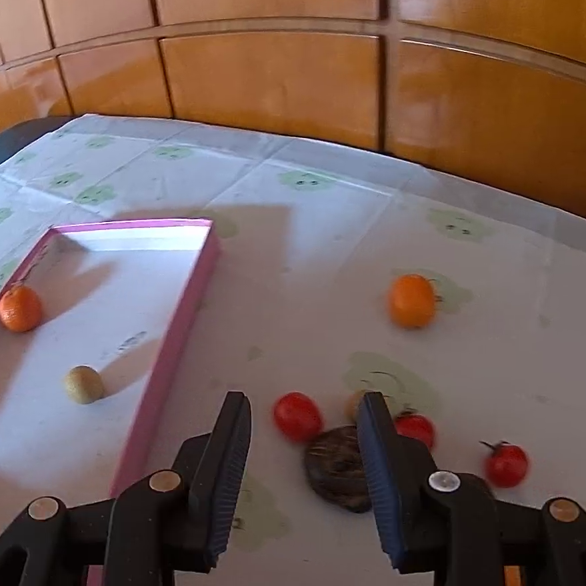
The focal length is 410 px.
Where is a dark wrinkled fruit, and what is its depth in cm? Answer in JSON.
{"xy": [337, 469], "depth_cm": 19.9}
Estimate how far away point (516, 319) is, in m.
0.291
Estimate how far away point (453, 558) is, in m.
0.055
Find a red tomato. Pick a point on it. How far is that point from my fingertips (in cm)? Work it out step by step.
Where the fingertips would meet: pixel (307, 407), depth ≈ 12.9 cm
Red tomato: pixel (297, 416), depth ≈ 22.7 cm
Forward = object depth - fingertip depth = 22.7 - 12.9 = 9.8 cm
Right of the fingertips ≈ -0.5 cm
Down from the fingertips ≈ 3.3 cm
Distance = √(forward² + right² + down²) = √(9.8² + (-0.5)² + 3.3²) = 10.4 cm
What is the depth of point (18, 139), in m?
0.724
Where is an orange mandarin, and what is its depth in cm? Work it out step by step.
Position in the image: (411, 301)
Edges: (412, 274), (412, 328)
Size in the image = 328 - 274 = 54 px
Actual size ≈ 3.9 cm
Depth = focal length × actual size / size in the image = 410 × 3.9 / 54 = 29.6 cm
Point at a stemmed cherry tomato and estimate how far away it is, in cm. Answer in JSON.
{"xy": [507, 465], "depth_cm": 19.6}
